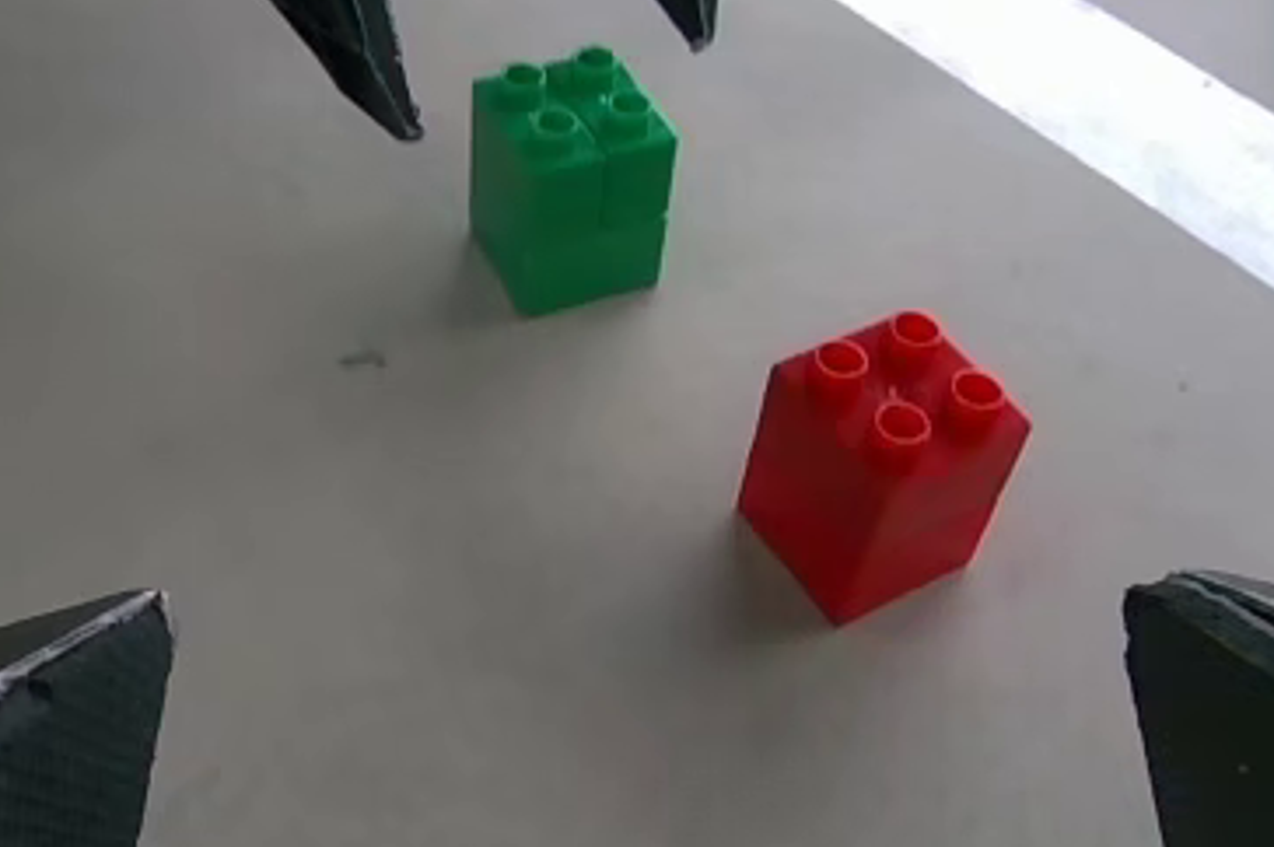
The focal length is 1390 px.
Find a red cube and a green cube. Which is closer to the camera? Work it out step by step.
Red cube: at (887, 442), depth ≈ 19.9 cm
Green cube: at (575, 152), depth ≈ 25.1 cm
Comparison: 19.9 < 25.1
Closer: red cube
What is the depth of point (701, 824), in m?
0.198
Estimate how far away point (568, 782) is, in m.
0.202
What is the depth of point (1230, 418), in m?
0.252
